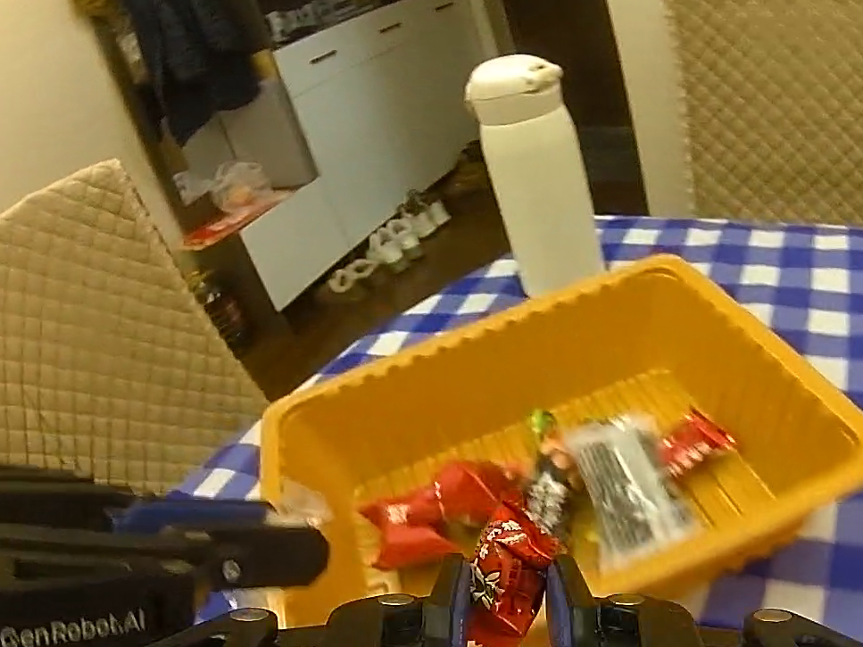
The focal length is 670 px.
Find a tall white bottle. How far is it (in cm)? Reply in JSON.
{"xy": [516, 96], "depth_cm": 41.1}
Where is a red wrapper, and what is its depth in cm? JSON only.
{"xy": [516, 551], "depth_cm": 14.1}
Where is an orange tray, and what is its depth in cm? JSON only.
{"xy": [640, 338], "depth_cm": 41.2}
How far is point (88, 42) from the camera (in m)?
1.609
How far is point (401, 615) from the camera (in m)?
0.095
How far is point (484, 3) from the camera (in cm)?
268.0
